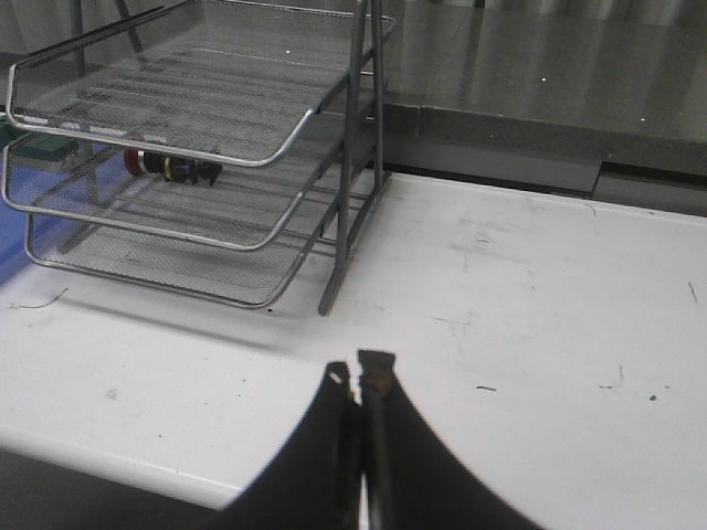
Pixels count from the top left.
Input: More than 1 metre between the camera and pixel [336, 144]? (Y/N)
Output: N
Input: More than 0.2 metres between the camera and pixel [27, 78]? (Y/N)
Output: Y
Input: More than 1.2 metres between the camera and pixel [150, 85]? (Y/N)
Output: N
Input: More than 0.7 metres between the camera and pixel [703, 301]? (Y/N)
Output: N
